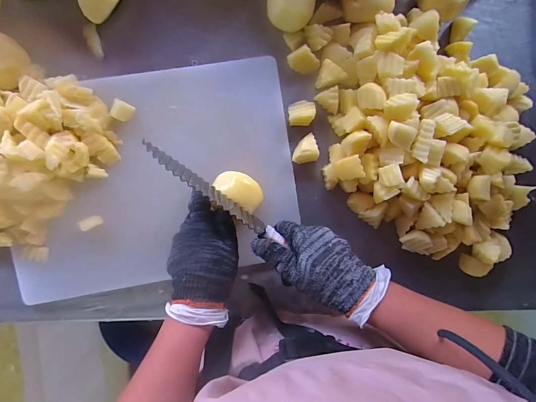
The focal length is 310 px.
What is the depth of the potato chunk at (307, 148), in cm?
38.5
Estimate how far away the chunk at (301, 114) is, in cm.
38.5
